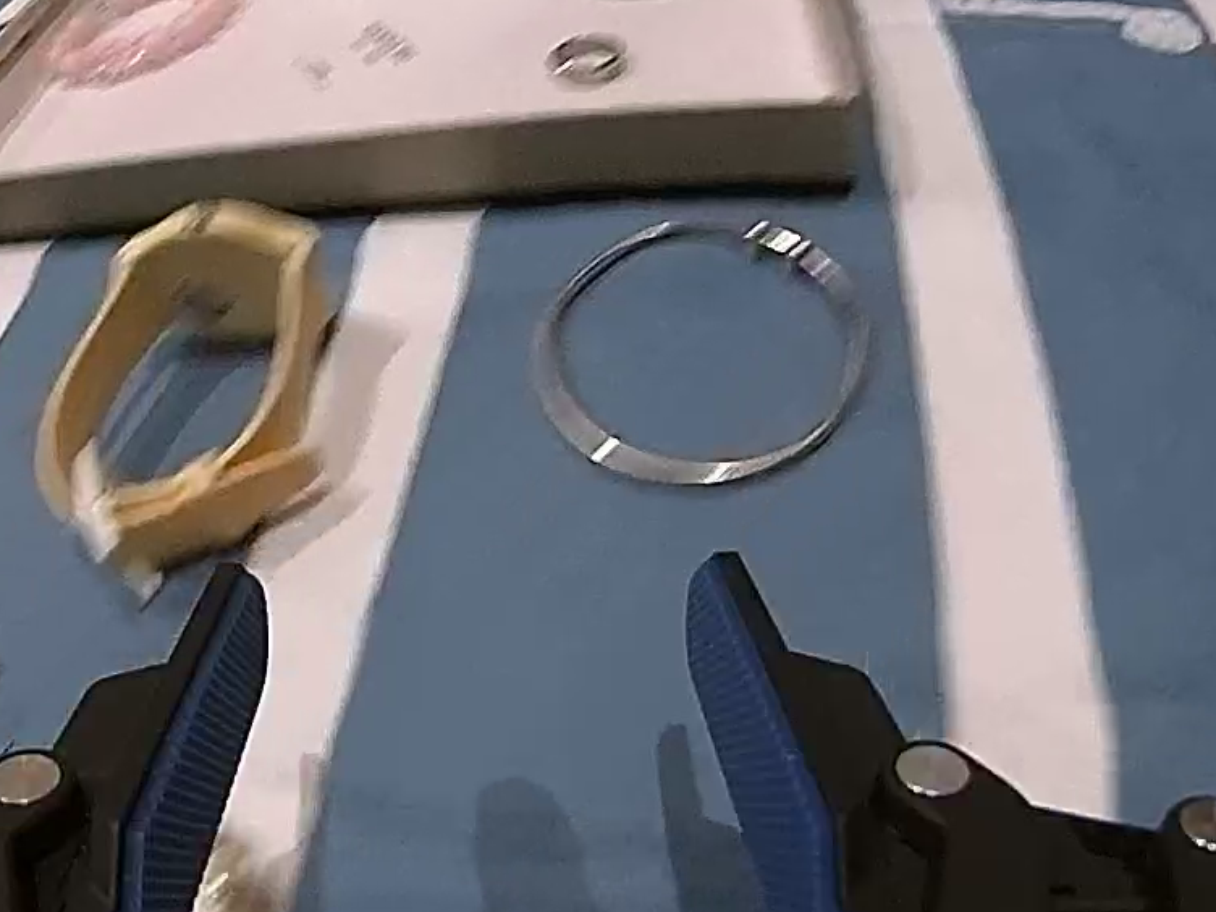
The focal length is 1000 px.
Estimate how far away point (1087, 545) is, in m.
0.16
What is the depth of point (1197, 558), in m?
0.15
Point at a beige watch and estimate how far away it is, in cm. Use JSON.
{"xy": [233, 269], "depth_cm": 21.9}
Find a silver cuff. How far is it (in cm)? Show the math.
Pixel: (772, 240)
Edge pixels: (532, 353), (869, 353)
Size in pixels = 869 - 532 = 337 px
True size: about 7.3 cm
Depth = focal length * true size / size in pixels = 1000 * 7.3 / 337 = 21.7 cm
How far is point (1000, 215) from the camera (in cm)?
22.3
